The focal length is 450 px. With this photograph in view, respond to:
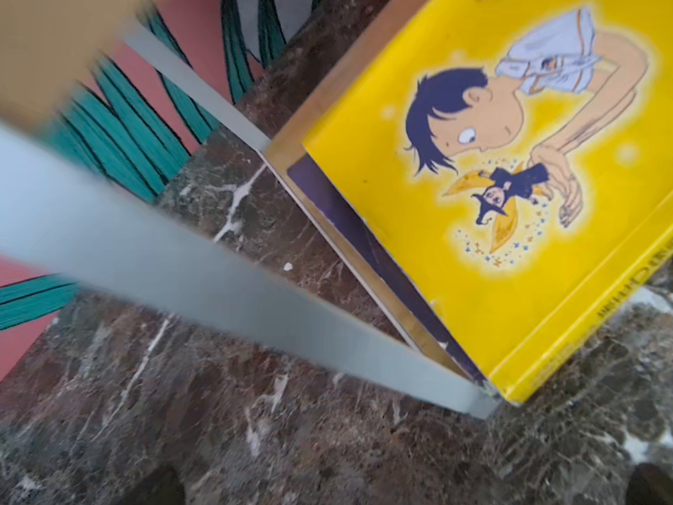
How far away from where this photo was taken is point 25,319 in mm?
447

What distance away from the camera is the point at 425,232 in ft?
0.57

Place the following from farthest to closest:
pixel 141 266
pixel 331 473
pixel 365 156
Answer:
pixel 331 473 → pixel 365 156 → pixel 141 266

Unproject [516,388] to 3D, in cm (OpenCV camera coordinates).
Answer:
(5.8, 4.0, 13.9)

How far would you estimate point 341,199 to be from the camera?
220 millimetres

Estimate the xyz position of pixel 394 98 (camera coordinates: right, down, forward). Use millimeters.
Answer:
(27, -66, 201)

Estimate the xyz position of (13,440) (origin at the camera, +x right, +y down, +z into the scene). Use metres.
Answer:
(-0.254, 0.139, 0.411)

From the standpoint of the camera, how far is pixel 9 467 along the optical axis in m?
0.40

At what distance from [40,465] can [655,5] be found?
1.530 ft

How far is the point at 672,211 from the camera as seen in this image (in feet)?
0.42

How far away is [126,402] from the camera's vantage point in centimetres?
34.9

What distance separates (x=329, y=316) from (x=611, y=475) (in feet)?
0.49

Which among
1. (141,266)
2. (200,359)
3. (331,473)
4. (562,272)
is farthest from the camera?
(200,359)

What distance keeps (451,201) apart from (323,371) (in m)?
0.13

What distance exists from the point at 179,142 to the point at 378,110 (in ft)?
0.88

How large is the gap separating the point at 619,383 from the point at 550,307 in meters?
0.07

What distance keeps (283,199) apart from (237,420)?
13.8cm

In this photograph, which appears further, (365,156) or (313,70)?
(313,70)

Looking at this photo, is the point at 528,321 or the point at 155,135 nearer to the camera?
the point at 528,321

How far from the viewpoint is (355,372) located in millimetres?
107

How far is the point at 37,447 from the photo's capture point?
0.39 metres

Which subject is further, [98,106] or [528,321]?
[98,106]

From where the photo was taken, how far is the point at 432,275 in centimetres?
16.6
